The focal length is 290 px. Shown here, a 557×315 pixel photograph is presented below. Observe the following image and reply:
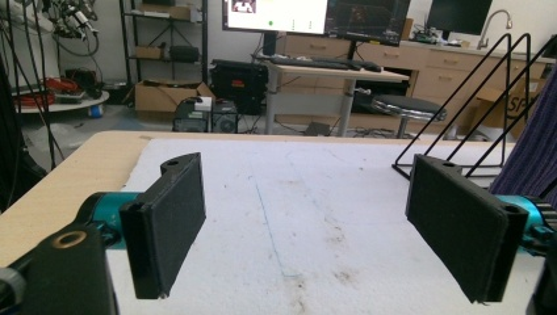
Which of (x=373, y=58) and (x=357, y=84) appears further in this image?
(x=357, y=84)

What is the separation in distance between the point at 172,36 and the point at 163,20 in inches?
6.62

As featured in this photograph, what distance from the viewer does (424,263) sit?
0.215 metres

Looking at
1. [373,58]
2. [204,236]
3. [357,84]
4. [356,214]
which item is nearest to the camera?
[204,236]

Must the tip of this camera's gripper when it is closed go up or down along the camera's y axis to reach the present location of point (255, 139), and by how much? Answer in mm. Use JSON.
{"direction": "up", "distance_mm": 33}

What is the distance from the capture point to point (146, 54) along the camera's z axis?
8.589ft

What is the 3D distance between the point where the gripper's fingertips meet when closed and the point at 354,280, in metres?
0.119

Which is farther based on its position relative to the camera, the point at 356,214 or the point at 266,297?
the point at 356,214

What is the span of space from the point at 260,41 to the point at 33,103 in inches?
77.11

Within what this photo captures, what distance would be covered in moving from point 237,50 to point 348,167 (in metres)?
2.796

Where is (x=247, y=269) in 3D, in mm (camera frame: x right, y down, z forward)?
(-20, 77, 192)

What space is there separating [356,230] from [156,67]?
3083 mm

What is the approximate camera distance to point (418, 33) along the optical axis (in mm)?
2626

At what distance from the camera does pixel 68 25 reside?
2.154 m

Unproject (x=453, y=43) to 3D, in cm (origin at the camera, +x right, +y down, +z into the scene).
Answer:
(171.8, -109.3, 274.9)

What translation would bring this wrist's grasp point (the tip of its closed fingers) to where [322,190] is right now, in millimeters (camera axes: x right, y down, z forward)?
(37, 30, 188)

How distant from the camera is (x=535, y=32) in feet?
9.604

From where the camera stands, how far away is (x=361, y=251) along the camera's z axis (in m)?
0.220

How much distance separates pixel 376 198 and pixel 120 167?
11.65 inches

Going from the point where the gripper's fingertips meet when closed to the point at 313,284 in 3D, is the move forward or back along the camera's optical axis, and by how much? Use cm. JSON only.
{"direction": "forward", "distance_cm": 7.4}

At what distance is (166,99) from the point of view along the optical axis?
89.88 inches

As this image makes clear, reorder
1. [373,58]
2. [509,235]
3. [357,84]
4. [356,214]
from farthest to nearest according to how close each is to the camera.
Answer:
[357,84], [373,58], [356,214], [509,235]

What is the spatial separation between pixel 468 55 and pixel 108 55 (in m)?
3.393

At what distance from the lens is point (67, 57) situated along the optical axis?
2.624 meters

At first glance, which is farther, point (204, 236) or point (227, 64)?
point (227, 64)

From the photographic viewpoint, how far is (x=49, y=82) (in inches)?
84.60

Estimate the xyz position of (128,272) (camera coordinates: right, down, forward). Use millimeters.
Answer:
(-95, 74, 179)
